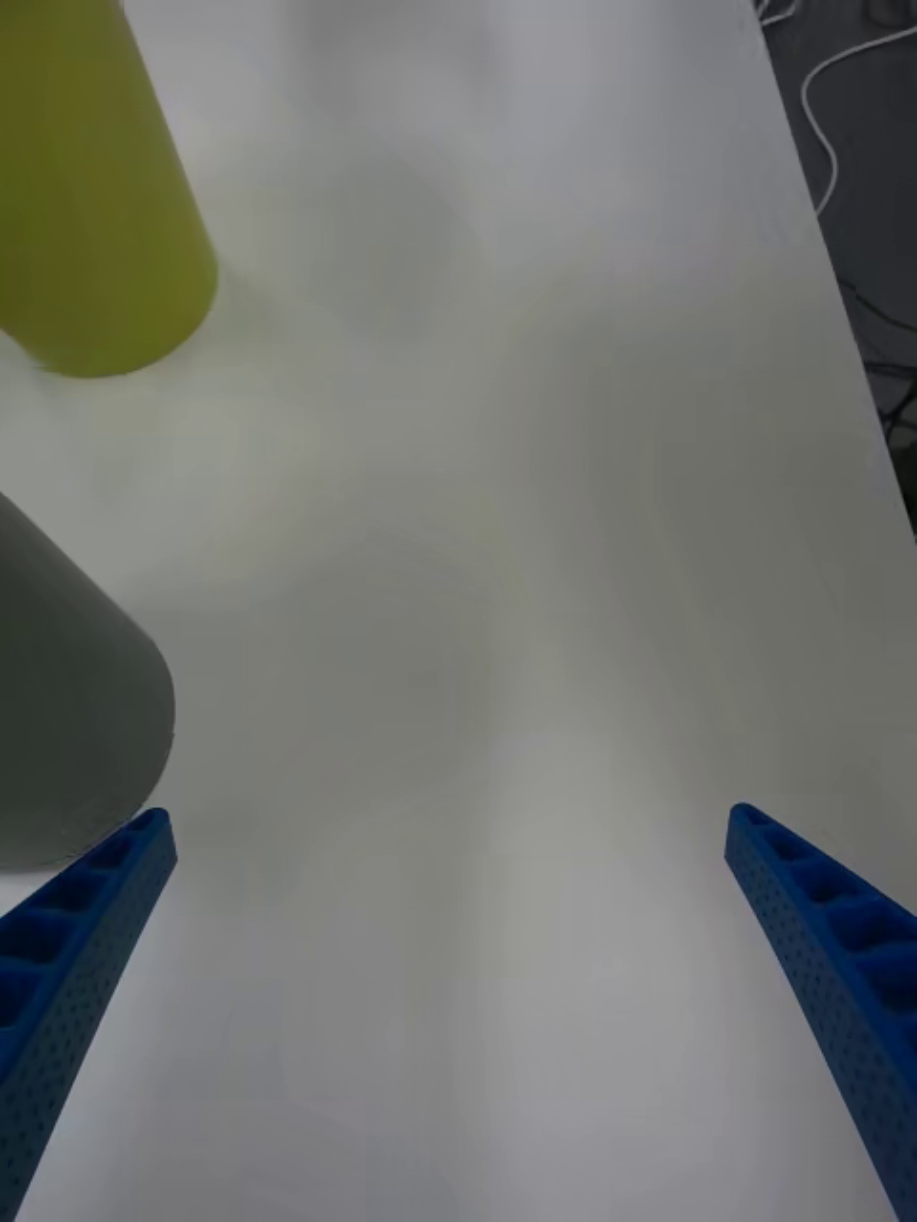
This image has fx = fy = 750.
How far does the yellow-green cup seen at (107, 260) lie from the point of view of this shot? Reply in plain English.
17.8 in from the camera.

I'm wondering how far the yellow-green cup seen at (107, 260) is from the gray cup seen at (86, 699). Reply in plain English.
approx 11.2 in

